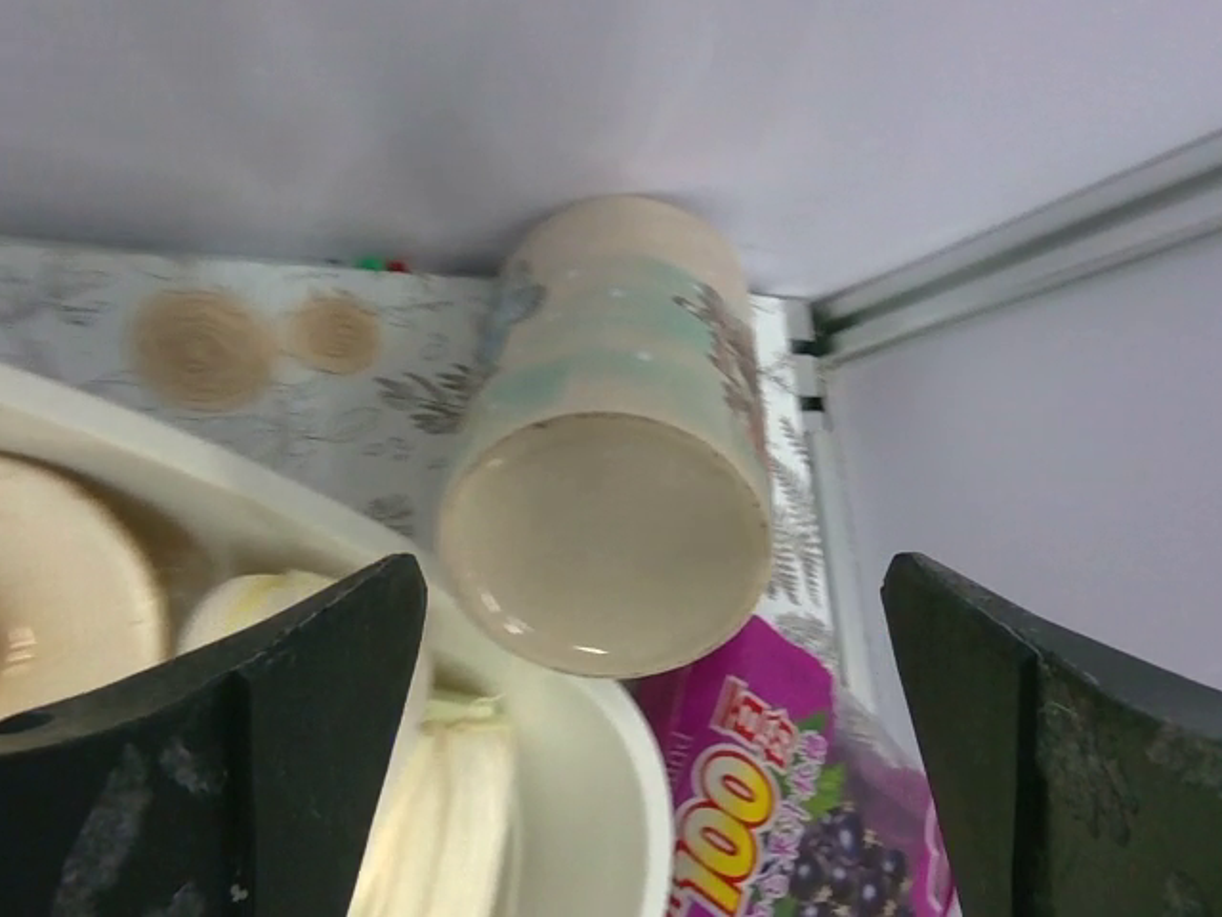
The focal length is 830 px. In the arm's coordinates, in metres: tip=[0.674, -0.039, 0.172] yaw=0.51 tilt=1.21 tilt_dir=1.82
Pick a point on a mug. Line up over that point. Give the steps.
Mug: pixel (606, 507)
Where the gripper would land: (547, 589)
Offset right in the picture ≈ 0.006 m
Offset up in the picture ≈ 0.016 m
Picture right, in the arm's axes = (cos(yaw), sin(yaw)) = (cos(0.51), sin(0.51)) = (0.873, 0.488)
Picture up, in the arm's axes = (-sin(yaw), cos(yaw)) = (-0.488, 0.873)
Move = offset right × picture right + offset up × picture up = 0.006 × (0.873, 0.488) + 0.016 × (-0.488, 0.873) = (-0.003, 0.017) m
New position = tip + move = (0.674, -0.039) + (-0.003, 0.017) = (0.671, -0.022) m
Distance to move = √((-0.003)² + 0.017²) = 0.017 m
Already lined up (within 0.02 m)? 0.017 < 0.02, so yes
